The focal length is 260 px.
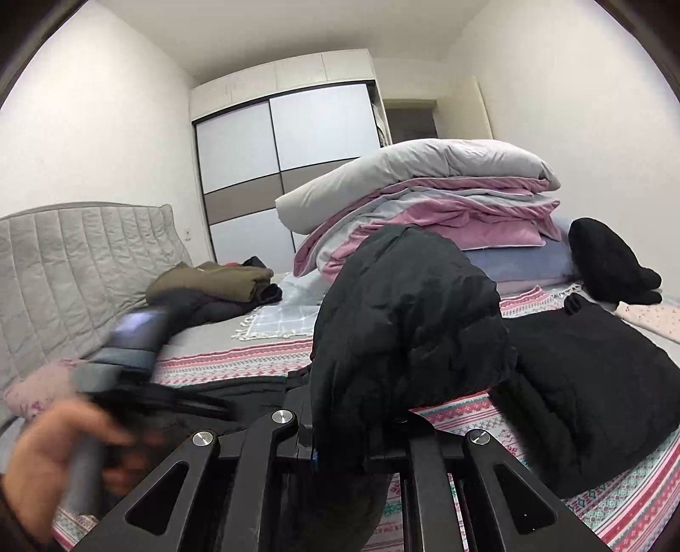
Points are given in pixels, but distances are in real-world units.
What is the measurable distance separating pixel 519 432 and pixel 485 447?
11.23 inches

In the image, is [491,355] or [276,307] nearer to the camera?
[491,355]

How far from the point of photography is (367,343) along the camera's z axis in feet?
0.23

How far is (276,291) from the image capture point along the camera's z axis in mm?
987

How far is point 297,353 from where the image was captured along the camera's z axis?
57.9 cm

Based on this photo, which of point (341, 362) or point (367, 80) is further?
point (367, 80)

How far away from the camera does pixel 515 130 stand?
138.4 centimetres

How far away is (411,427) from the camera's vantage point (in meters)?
0.07

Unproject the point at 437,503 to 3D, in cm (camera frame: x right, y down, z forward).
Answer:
(2.2, 4.8, 4.4)

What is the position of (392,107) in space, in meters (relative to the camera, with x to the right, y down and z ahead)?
(0.519, -2.020, 2.209)

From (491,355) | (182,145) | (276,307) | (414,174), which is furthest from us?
(182,145)

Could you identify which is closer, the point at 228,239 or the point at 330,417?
the point at 330,417

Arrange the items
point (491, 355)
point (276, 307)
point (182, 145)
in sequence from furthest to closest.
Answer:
point (182, 145) → point (276, 307) → point (491, 355)

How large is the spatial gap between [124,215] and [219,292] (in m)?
0.79

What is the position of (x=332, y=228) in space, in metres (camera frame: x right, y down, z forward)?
(-0.028, -0.197, 0.727)

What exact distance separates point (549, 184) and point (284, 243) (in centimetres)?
187.9

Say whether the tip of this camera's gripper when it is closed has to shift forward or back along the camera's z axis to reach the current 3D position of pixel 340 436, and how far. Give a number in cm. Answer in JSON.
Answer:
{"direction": "back", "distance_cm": 5.6}

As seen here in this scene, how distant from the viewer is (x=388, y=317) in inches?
2.82

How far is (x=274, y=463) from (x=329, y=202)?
0.71 metres

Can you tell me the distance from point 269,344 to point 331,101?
2.09 meters

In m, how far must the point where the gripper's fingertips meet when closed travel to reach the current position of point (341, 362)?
0.06

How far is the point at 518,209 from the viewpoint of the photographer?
57.1cm

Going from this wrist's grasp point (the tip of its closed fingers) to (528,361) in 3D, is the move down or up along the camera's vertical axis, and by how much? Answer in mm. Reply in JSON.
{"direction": "down", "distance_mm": 43}

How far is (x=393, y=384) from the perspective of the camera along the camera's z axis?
0.07 meters

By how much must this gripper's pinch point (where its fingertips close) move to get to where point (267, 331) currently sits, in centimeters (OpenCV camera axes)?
(-21.1, 5.8, 58.3)

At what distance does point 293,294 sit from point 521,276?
0.81 m

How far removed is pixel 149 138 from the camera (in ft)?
3.75
